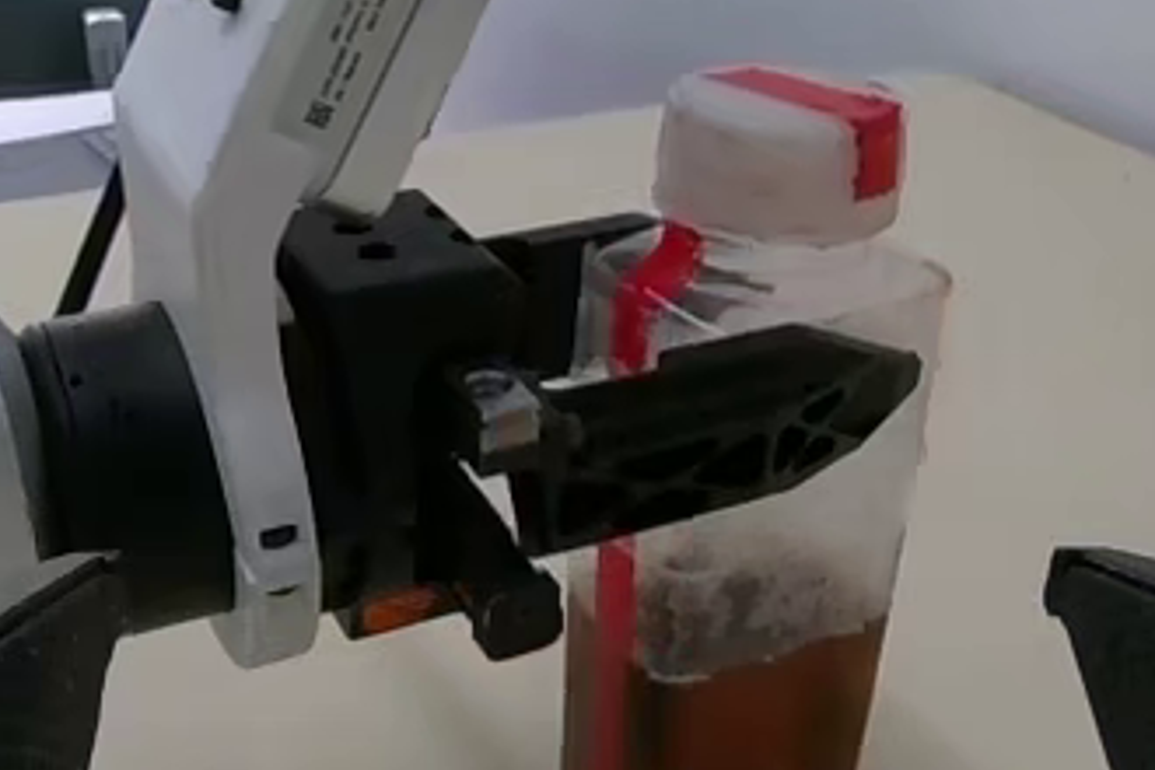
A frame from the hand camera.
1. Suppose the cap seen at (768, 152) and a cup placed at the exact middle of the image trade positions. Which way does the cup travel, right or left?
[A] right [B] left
A
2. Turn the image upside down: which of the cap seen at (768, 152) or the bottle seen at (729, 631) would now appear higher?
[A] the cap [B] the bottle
B
